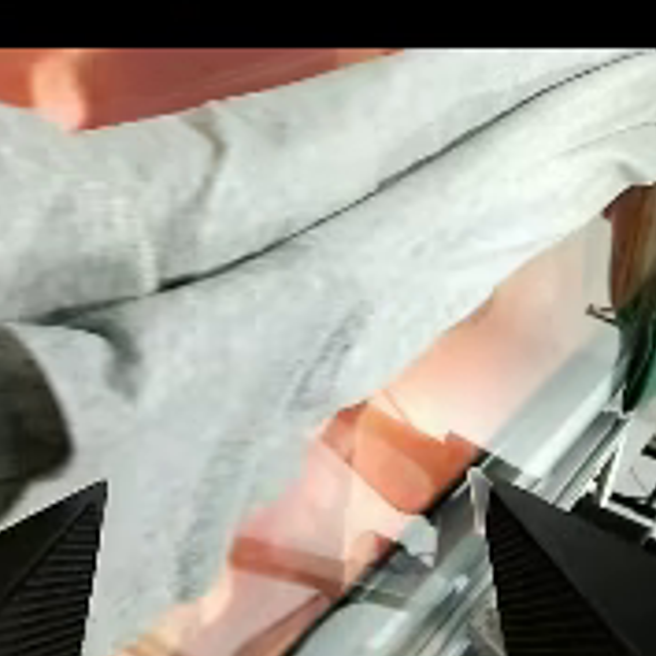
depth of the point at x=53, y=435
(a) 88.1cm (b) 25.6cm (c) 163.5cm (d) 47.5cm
b
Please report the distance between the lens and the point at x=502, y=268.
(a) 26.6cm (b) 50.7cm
b
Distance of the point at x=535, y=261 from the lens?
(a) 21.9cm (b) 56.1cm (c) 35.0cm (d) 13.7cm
b
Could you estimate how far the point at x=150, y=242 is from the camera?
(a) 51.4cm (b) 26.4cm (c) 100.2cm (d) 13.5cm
b
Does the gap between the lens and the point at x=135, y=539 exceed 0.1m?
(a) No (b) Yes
b
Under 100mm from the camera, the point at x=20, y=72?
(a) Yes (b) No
b
